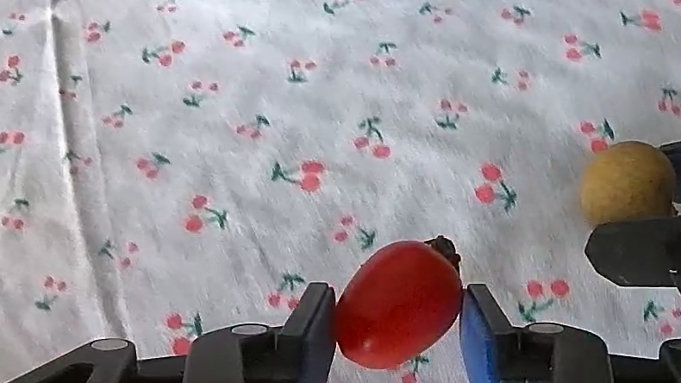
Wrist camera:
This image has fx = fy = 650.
1. How far from the shiny red tomato seen at <396, 307> is the cloth seen at <60, 140>? Answer in centimeters. Leave out the unit.
16.4
2. how wide the shiny red tomato seen at <396, 307> is? Answer in centimeters. Leave out the unit.
2.5
3. Along the viewing direction, how far away is the cloth seen at <60, 140>? Answer in centimeters. Leave out the unit.
23.1
